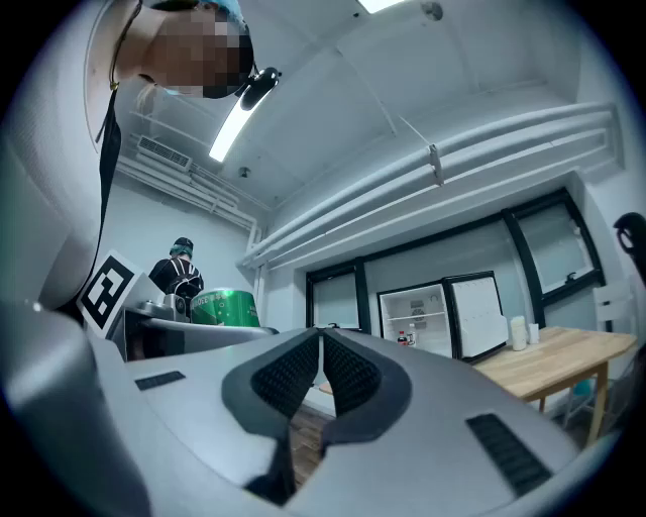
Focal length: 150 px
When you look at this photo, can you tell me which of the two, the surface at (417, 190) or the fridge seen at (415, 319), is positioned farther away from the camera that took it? the surface at (417, 190)
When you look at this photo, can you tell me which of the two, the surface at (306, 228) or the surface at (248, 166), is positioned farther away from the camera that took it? the surface at (248, 166)
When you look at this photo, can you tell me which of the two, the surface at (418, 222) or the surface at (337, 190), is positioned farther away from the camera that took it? the surface at (337, 190)
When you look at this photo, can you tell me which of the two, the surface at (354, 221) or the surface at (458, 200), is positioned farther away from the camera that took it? the surface at (354, 221)
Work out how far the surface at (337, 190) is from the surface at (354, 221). 0.56 m
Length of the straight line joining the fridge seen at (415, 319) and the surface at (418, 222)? 0.83 m
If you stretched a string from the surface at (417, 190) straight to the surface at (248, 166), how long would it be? 2.37 m
